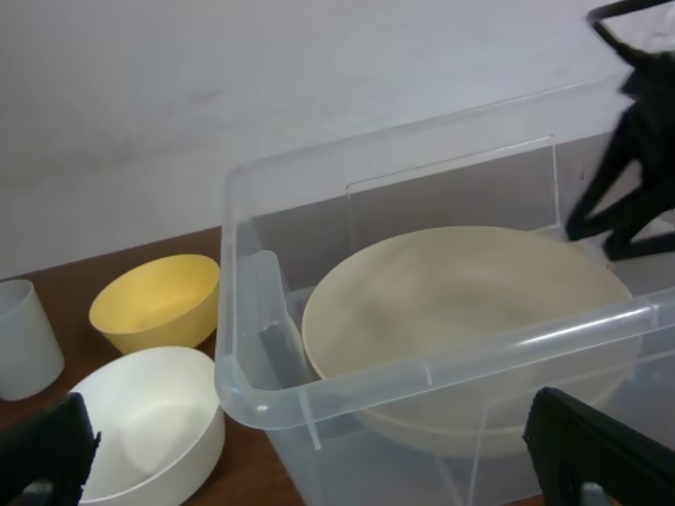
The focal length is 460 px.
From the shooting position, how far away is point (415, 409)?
173mm

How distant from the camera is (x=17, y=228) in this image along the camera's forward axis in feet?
1.941

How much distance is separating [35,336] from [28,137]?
303 mm

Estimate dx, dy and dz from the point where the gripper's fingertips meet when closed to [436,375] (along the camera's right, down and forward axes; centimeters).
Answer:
(3.9, 0.8, 6.3)

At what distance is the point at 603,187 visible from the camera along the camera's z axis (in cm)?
27.7

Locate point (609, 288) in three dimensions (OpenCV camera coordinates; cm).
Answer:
(17.5, 2.3, 30.2)

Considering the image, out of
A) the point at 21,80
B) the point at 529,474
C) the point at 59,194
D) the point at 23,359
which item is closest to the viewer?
the point at 529,474

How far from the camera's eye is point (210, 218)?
2.054ft

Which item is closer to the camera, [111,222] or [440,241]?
[440,241]

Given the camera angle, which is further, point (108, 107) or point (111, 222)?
point (111, 222)

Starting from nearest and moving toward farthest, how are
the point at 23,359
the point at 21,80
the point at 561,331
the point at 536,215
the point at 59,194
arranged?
1. the point at 561,331
2. the point at 23,359
3. the point at 536,215
4. the point at 21,80
5. the point at 59,194

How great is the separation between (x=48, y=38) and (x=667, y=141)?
0.592 meters

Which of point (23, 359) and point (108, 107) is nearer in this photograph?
point (23, 359)

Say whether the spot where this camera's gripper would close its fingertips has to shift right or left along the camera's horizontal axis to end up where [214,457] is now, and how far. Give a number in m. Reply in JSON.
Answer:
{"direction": "left", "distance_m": 0.070}

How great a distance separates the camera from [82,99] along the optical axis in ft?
1.748

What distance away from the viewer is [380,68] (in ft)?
1.870

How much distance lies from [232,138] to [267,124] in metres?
0.049

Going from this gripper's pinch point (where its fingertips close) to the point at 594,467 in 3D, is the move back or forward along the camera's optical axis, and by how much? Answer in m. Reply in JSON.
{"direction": "back", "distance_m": 0.018}

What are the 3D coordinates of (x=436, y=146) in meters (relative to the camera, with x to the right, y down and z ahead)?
(0.084, -0.091, 0.396)

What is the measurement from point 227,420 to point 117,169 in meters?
0.398

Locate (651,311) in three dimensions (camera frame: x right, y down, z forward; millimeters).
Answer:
(113, 21, 169)

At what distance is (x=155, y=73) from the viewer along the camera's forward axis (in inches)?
20.94

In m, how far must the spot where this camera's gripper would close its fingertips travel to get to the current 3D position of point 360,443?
0.094

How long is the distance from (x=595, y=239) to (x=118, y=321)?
39.6 cm

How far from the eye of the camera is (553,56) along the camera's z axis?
60.0cm

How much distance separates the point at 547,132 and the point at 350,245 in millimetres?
199

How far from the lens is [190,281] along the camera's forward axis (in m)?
0.439
